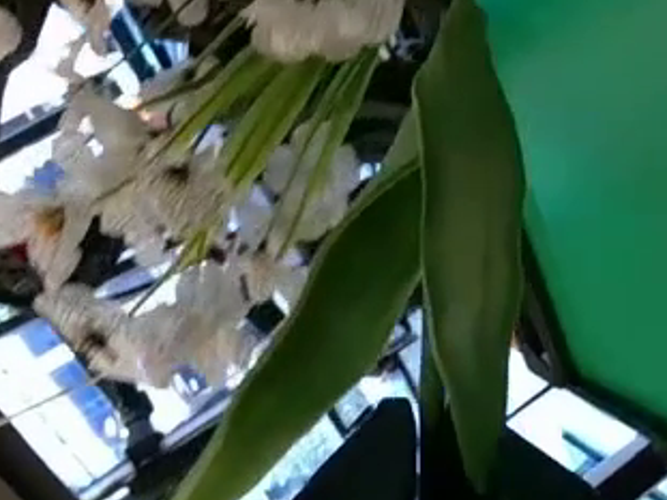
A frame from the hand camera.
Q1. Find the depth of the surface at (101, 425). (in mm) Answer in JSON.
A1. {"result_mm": 3491}

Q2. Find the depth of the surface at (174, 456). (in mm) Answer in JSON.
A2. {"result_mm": 1094}

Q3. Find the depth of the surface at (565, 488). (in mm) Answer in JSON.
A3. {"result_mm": 70}

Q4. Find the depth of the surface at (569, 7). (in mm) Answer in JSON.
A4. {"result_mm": 481}

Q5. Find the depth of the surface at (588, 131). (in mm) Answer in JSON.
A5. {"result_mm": 531}

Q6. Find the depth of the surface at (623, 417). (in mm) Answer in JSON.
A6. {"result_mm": 711}

